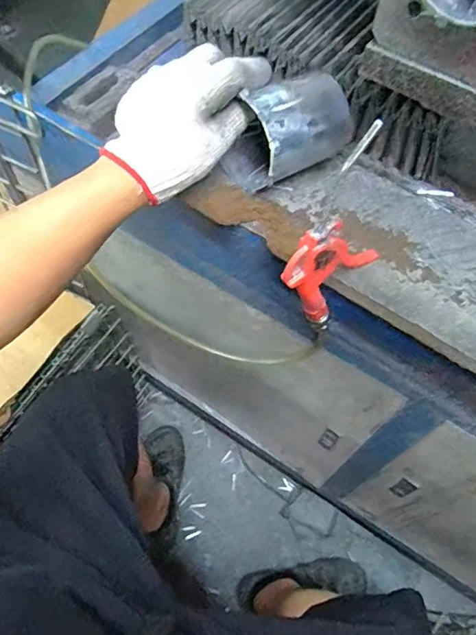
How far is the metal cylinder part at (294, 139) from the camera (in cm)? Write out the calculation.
Opposite edges: (219, 162), (348, 101)
True size ~ 14.2 cm
Size in the image = sqrt((348 - 219)**2 + (162 - 101)**2) = 143 px
Focal length ~ 500 px
Distance from the camera = focal length * true size / size in the image = 500 * 14.2 / 143 = 49.7 cm
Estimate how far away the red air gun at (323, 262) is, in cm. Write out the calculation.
Opposite edges: (373, 249), (312, 324)
True size ~ 8.7 cm
Size in the image = sqrt((373 - 312)**2 + (324 - 249)**2) = 97 px
Distance from the camera = focal length * true size / size in the image = 500 * 8.7 / 97 = 44.8 cm
